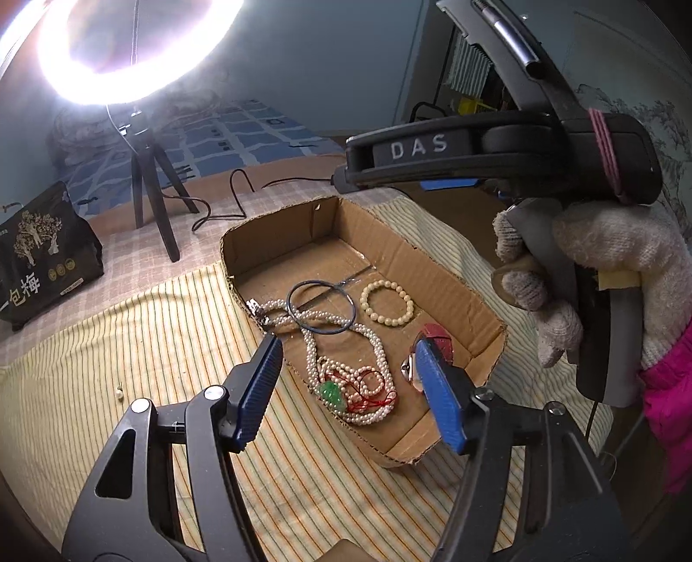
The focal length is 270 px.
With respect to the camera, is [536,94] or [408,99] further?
[408,99]

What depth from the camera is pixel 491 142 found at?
0.07 meters

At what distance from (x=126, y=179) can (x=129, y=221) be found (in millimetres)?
256

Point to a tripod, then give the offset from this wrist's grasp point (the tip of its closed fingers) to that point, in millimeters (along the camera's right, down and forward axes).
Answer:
[164,227], offset (-242, -95, 160)

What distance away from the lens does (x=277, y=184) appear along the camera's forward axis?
460 mm

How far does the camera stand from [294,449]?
17.9 cm

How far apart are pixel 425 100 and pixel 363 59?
0.76 m

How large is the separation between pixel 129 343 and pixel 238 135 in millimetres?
720

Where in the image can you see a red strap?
[439, 340]

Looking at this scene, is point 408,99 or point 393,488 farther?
point 408,99

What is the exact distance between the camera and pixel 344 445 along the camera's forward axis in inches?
7.40

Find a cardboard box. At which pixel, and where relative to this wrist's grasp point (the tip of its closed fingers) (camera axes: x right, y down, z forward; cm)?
[276,225], offset (-8.0, -8.9, 16.5)

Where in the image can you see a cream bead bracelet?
(363,300)

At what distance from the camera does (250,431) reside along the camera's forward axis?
6.9cm

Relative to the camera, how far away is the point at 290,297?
10.41 inches

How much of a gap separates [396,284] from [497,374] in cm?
16.1

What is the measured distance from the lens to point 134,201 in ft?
0.99

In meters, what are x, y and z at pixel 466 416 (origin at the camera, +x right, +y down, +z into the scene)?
(0.036, 0.044, 0.066)

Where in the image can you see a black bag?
(39, 254)

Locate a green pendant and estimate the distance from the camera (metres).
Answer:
(330, 393), 0.205 metres

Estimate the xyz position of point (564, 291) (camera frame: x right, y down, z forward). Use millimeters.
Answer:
(101, 9, 93)

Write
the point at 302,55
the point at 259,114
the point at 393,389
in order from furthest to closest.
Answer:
the point at 302,55 → the point at 259,114 → the point at 393,389

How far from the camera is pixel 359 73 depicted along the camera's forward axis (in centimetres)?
148.7
